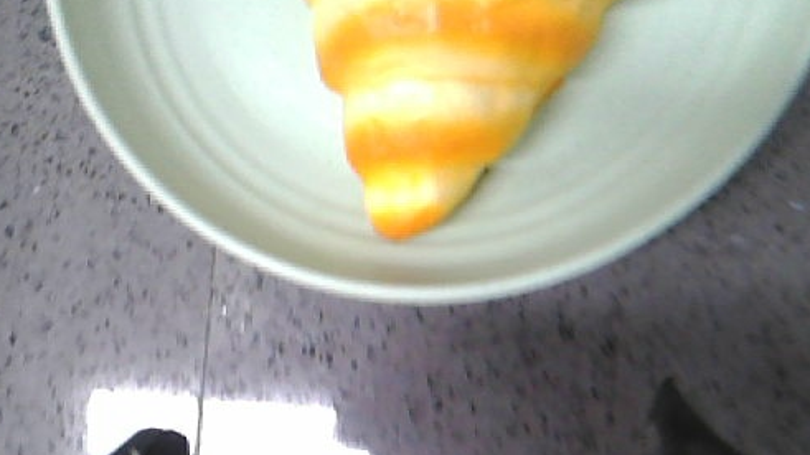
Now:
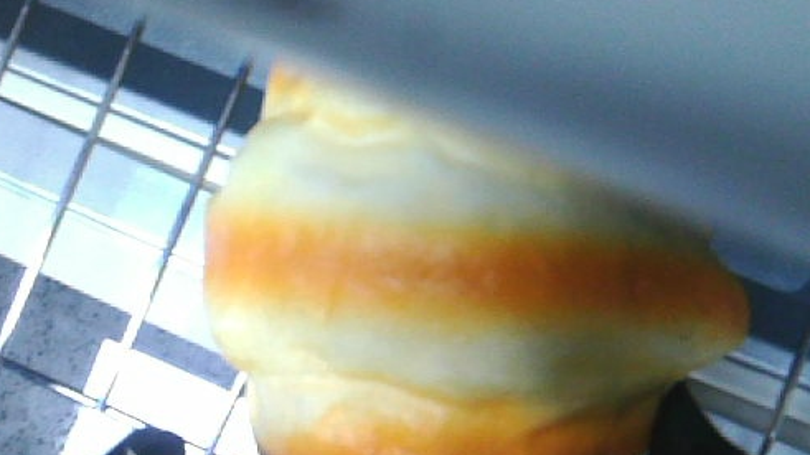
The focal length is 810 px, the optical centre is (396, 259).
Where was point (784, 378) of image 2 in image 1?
out of view
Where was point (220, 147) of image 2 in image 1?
out of view
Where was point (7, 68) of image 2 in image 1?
out of view
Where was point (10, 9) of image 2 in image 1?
out of view
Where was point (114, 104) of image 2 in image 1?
out of view
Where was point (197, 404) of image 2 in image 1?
out of view
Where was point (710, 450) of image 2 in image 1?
on the gripper
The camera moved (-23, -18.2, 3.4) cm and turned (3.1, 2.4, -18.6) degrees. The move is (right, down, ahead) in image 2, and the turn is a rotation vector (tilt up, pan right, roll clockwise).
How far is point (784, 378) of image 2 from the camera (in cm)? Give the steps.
Match in image 1: out of view, so can't triangulate
Depth by eye ≈ 17.6 cm
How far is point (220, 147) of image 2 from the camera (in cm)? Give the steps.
Match in image 1: out of view, so can't triangulate
Depth by eye ≈ 19.2 cm
